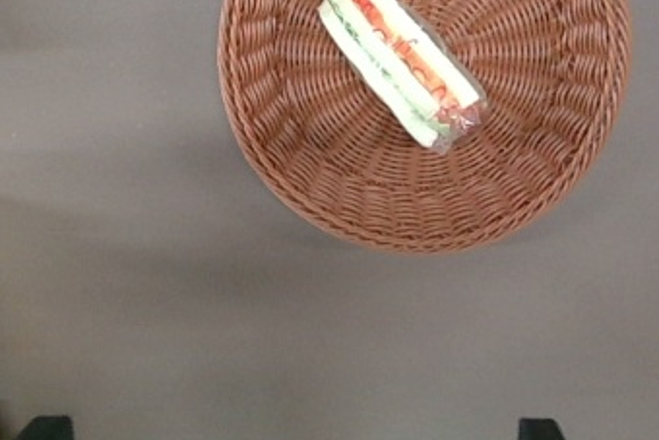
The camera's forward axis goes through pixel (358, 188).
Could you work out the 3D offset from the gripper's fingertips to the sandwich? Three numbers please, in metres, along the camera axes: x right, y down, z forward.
(0.039, -0.139, 0.336)
